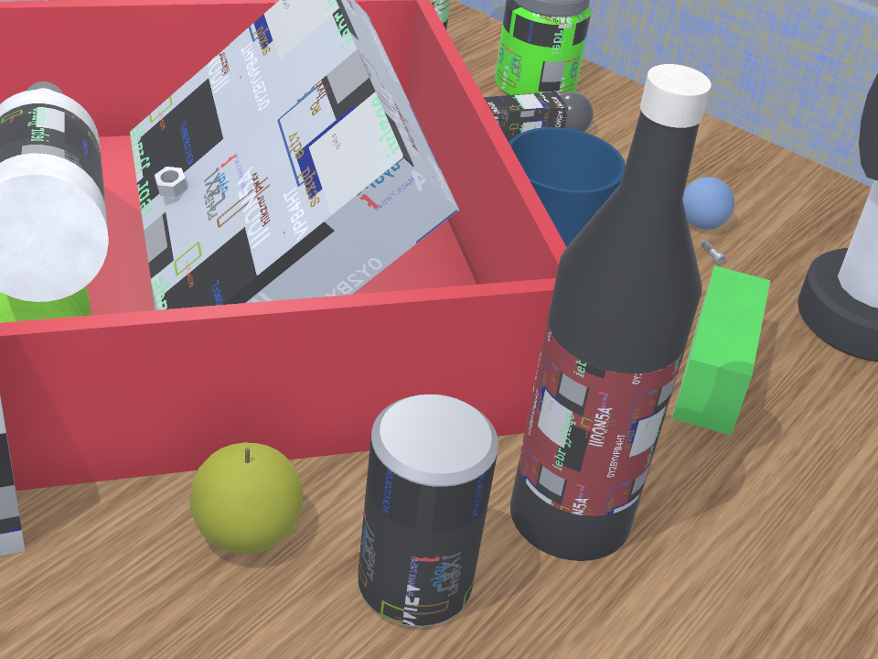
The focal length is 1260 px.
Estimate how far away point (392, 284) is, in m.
0.936
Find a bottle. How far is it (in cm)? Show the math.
Pixel: (615, 339)
Endpoints: (554, 291), (690, 332)
Apparent size = √((690 − 554)² + (332 − 291)²) = 142 px
Actual size ≈ 7.4 cm
Distance = focal length × actual size / apparent size = 1260 × 7.4 / 142 = 65.7 cm
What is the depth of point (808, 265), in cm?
101.5
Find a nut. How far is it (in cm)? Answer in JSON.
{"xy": [169, 177], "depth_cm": 88.0}
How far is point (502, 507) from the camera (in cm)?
77.9
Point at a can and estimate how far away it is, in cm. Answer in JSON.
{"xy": [425, 508], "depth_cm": 63.7}
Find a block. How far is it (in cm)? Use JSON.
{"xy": [722, 351], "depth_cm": 83.4}
